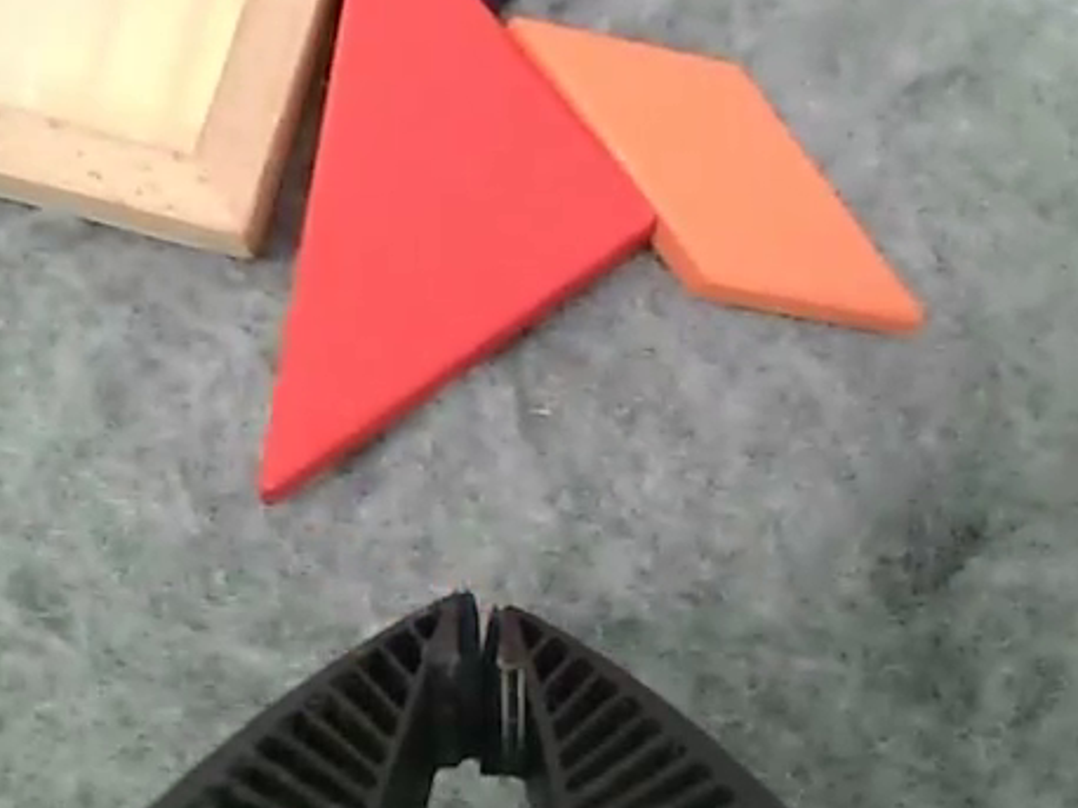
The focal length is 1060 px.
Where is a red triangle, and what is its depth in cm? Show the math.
Position in the image: (467, 203)
Opposite edges: (310, 194), (630, 251)
Span in pixels = √((630 − 310)² + (251 − 194)²) = 325 px
Actual span ≈ 4.6 cm
Distance from the camera = focal length × actual span / span in pixels = 1060 × 4.6 / 325 = 15.0 cm
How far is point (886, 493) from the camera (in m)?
0.161
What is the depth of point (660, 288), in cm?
16.2
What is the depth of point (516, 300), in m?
0.148
